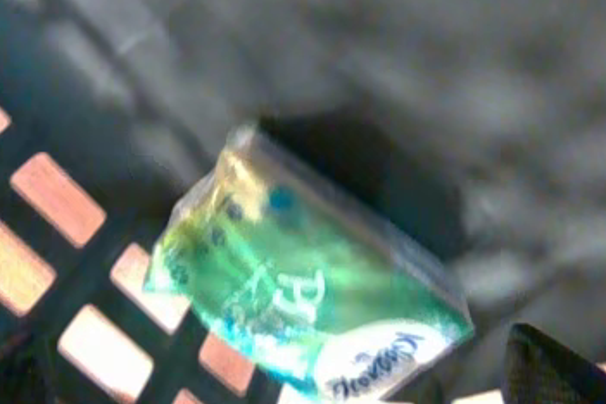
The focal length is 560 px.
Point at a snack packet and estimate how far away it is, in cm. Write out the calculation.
Position in the image: (308, 282)
Edges: (184, 197), (426, 367)
Size in the image = sqrt((426 - 184)^2 + (367 - 197)^2) = 296 px
Actual size ≈ 7.4 cm
Distance from the camera = focal length * actual size / size in the image = 560 * 7.4 / 296 = 14.0 cm
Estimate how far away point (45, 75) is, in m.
0.153
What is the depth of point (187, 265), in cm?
13.5
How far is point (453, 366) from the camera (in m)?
0.164
